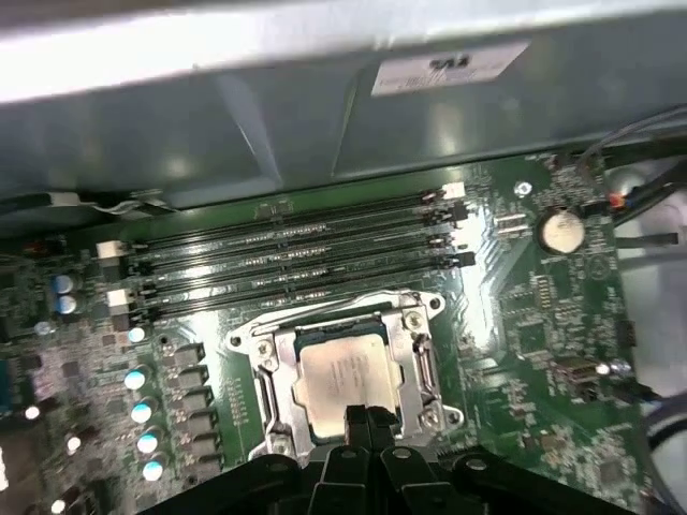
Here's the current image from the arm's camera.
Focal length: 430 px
I want to know how far the coin battery at x=558, y=227 is from the camera.
Answer: about 20.0 cm
Could you estimate how far the silvery cpu cover at x=418, y=359 is from the camera?
Answer: about 19.6 cm
From this vantage point, how far off is point x=647, y=473?
Answer: about 20.9 cm
From the camera's point of view, how much farther is point x=337, y=395 than point x=623, y=89?
Answer: about 6.3 cm
Tell me if point x=474, y=189 is nearer to the camera than 40 cm.
Answer: yes
